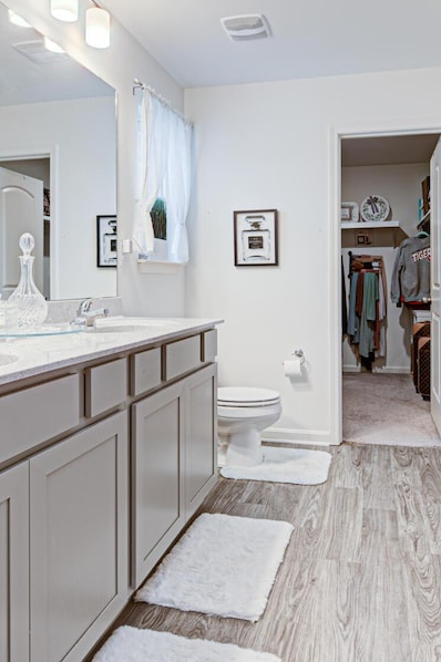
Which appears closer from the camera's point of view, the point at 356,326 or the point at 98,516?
the point at 98,516

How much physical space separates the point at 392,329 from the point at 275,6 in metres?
4.35

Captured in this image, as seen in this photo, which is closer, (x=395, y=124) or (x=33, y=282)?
(x=33, y=282)

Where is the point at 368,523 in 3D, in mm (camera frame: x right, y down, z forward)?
(649, 828, 2336)

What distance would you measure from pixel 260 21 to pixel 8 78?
1300 millimetres

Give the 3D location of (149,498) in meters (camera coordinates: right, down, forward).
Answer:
(-0.23, 0.55, 1.83)

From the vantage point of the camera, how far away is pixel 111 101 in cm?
252

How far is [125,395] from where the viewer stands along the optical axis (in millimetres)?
1651

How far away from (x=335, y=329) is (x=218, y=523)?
1.48 meters

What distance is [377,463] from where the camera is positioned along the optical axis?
10.1 ft

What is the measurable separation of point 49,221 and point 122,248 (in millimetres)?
548

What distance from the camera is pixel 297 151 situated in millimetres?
3295

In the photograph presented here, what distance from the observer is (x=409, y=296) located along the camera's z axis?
223 inches

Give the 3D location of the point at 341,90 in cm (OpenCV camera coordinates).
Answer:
(78, -154, 320)

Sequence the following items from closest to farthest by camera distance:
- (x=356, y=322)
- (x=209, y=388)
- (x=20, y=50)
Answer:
(x=20, y=50) → (x=209, y=388) → (x=356, y=322)

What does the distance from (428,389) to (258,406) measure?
7.81 ft

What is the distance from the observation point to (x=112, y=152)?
2540 millimetres

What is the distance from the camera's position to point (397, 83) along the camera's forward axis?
309 centimetres

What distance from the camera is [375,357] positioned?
19.8ft

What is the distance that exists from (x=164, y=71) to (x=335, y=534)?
2740 mm

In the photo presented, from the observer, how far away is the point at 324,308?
335cm

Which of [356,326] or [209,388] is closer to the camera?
[209,388]

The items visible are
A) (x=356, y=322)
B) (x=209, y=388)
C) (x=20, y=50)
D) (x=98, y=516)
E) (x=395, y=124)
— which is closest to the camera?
(x=98, y=516)
